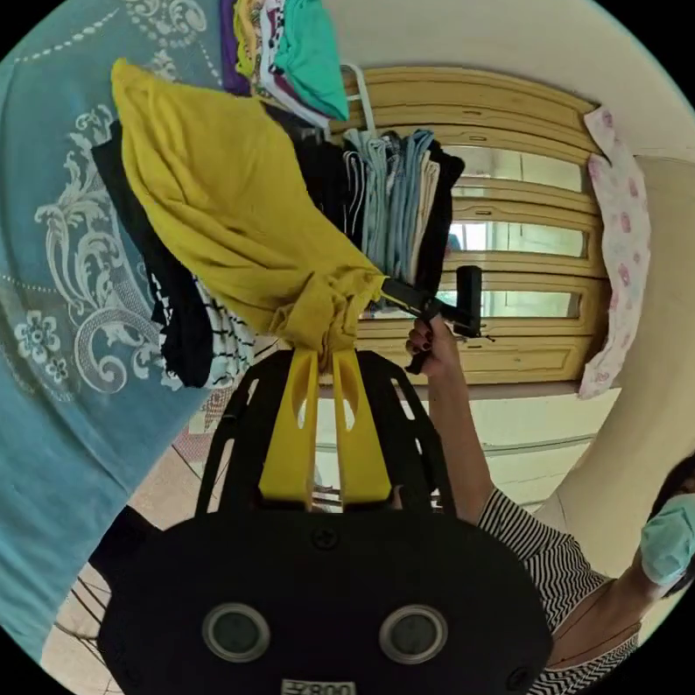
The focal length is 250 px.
1. Say the depth of point 343,164. Report lengths in inches. Just the number.
18.4
2. Say the depth of point 138,258. Report lengths in inches. Just the number.
8.0
3. Say the depth of point 385,247. Report lengths in inches. Just the number.
21.7
4. Say the depth of point 180,508. Report lengths in inches. Just the number.
31.8
5. Say the depth of point 368,228. Report lengths in inches. Just the number.
21.3
6. Say the depth of point 405,273. Report lengths in inches. Just the number.
22.7
7. Compute the depth of point 480,241 in camera coordinates. Report lengths in inches. Just the number.
50.3
